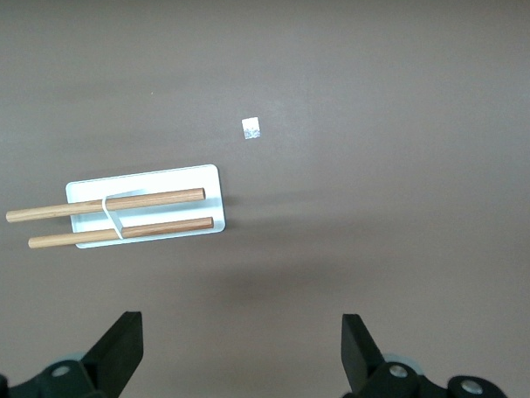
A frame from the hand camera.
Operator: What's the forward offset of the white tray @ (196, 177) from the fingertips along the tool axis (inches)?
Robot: ~14.6 in.
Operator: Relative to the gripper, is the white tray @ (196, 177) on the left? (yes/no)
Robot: Yes.
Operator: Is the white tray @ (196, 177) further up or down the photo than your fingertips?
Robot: Up.
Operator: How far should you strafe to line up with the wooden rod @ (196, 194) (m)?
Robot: Left: 0.070 m.
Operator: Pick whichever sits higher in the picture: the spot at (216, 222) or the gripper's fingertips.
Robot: The spot at (216, 222).
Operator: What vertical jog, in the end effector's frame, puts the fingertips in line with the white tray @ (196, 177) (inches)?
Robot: Up: 2.1 in.
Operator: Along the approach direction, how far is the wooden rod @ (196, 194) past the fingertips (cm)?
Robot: ~23.9 cm.
